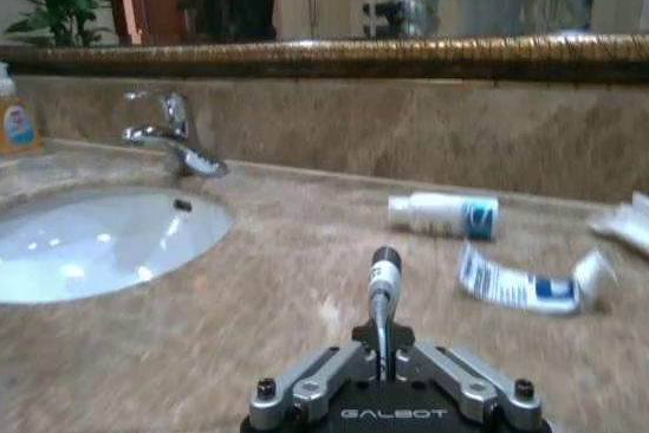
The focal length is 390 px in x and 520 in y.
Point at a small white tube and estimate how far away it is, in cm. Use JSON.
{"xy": [433, 213], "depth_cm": 48.8}
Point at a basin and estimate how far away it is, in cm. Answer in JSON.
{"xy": [83, 243], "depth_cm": 62.5}
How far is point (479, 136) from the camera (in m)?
0.60
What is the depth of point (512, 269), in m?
0.43
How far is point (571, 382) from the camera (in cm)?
29.1
